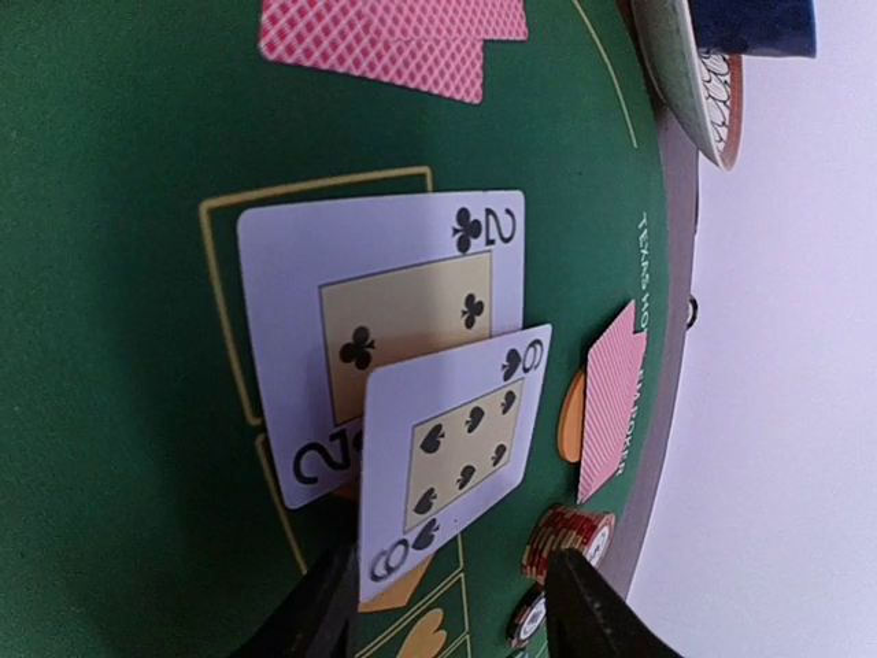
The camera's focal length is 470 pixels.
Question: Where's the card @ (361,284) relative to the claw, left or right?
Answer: left

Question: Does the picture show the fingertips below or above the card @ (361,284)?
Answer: below

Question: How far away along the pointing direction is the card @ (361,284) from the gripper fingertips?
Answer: 29 mm

